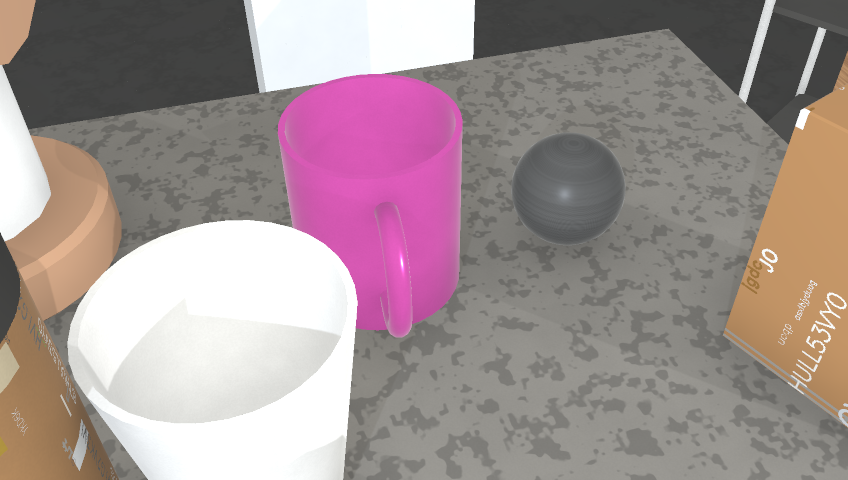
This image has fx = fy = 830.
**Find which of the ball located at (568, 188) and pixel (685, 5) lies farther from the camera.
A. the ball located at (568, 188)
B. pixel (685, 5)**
B

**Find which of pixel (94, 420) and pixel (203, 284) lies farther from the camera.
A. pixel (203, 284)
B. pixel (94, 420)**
B

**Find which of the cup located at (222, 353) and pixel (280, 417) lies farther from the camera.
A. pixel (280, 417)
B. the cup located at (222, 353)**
B

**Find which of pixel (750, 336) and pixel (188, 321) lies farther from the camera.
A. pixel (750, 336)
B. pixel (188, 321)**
A

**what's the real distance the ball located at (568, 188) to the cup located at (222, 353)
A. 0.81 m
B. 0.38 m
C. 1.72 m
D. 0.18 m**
D

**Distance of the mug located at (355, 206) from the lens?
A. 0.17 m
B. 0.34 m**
B

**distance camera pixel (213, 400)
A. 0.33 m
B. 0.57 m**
A

